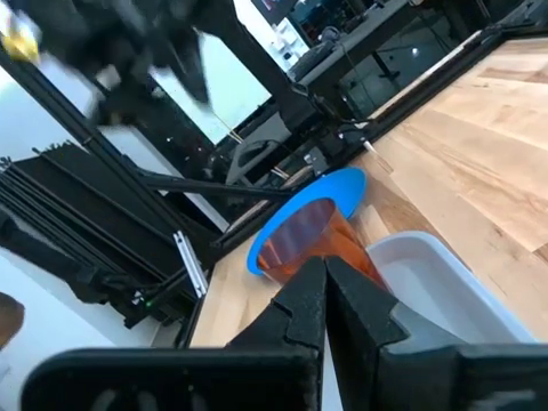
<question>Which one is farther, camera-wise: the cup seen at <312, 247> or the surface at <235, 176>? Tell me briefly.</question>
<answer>The more distant is the surface at <235, 176>.</answer>
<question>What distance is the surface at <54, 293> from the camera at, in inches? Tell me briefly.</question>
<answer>The surface at <54, 293> sits about 70.6in away.</answer>
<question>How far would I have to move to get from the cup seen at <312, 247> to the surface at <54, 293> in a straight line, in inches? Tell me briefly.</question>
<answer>They're about 74.2in apart.</answer>
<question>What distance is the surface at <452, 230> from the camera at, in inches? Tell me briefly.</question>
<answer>Estimated at 14.4in.</answer>
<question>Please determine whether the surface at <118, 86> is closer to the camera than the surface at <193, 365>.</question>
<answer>no</answer>
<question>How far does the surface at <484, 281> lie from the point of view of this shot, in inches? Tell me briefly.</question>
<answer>That's 11.5in.</answer>
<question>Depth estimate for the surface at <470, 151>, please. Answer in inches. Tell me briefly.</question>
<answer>The camera is 17.7in from the surface at <470, 151>.</answer>
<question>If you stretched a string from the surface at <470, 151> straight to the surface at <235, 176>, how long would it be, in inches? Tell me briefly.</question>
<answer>Just about 30.7in.</answer>
